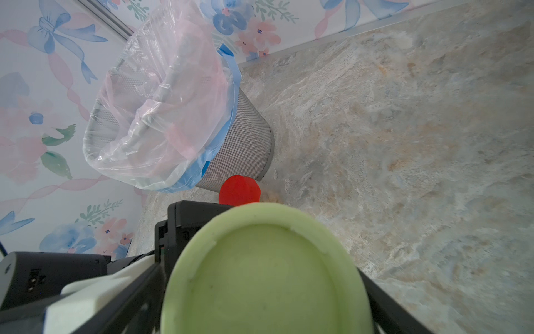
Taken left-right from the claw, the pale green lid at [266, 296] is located 0.004 m to the right.
